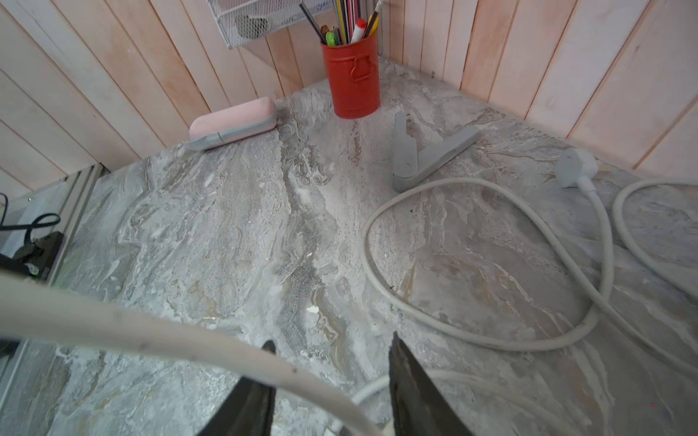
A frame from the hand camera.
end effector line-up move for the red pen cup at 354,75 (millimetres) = 29 to the right / 100 up
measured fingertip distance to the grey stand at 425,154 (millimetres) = 286
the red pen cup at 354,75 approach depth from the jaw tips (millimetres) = 395
